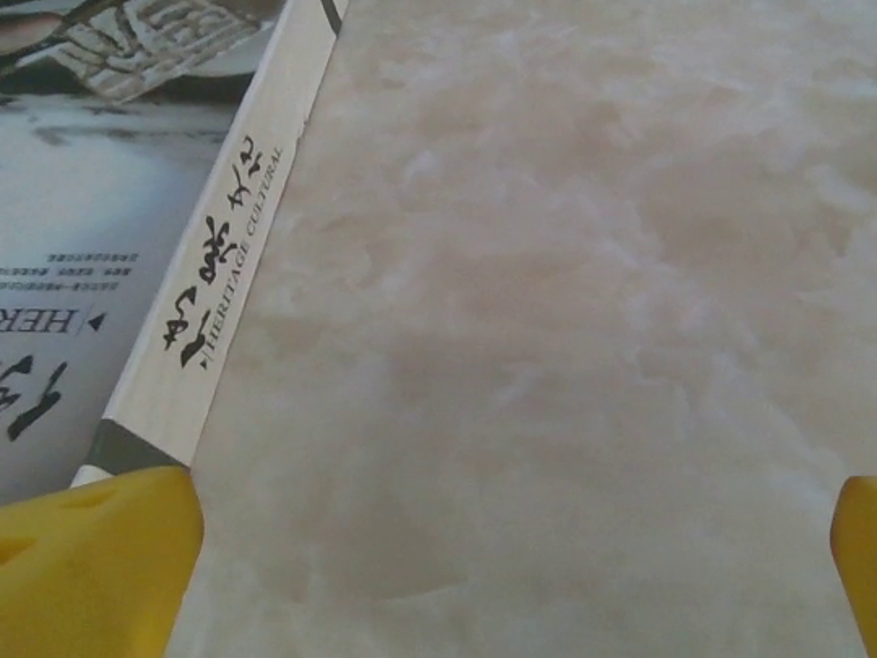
[INFO] L/R of the book at (114,187) w.r.t. gripper: left
[INFO] end effector approach distance the book at (114,187) (cm): 13
